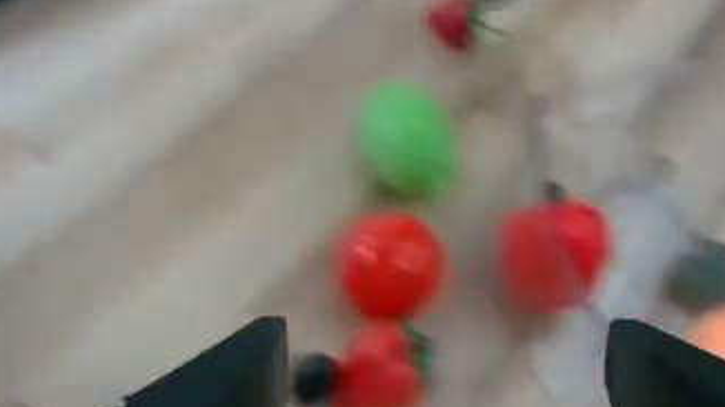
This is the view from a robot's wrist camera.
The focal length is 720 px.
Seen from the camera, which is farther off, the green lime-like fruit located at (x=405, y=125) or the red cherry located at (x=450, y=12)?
The red cherry.
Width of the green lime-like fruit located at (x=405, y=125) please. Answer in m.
~0.049 m.
